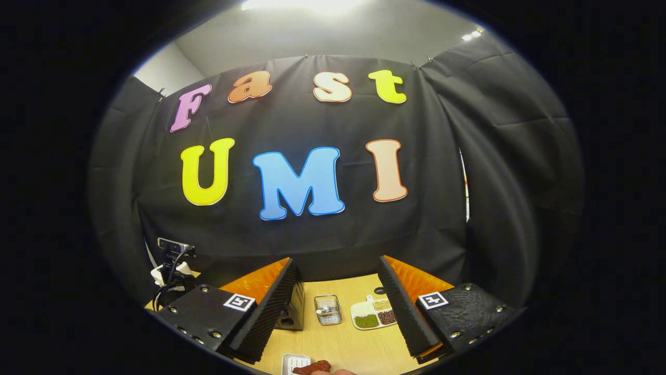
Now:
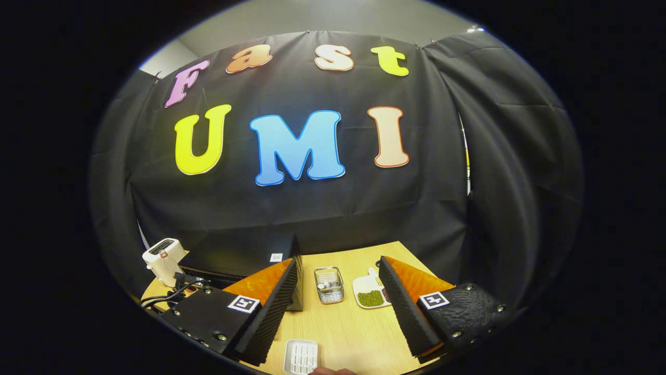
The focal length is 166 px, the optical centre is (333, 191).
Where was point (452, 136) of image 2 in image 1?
[450, 165]
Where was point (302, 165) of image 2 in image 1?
[303, 202]
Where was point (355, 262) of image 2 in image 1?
[354, 290]
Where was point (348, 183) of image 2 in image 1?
[348, 218]
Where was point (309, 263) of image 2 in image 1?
[310, 290]
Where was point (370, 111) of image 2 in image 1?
[369, 145]
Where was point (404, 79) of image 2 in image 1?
[401, 107]
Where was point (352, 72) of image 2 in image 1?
[350, 102]
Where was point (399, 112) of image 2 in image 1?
[397, 144]
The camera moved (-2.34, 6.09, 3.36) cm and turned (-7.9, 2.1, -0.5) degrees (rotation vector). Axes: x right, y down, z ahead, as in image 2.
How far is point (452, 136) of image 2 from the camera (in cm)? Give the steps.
Match in image 1: (450, 165)
Lens distortion: too large to triangulate
Depth by eye: about 55.7 cm
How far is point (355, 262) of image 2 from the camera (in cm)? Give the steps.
Match in image 1: (354, 290)
Lens distortion: too large to triangulate
Depth by eye: about 55.6 cm
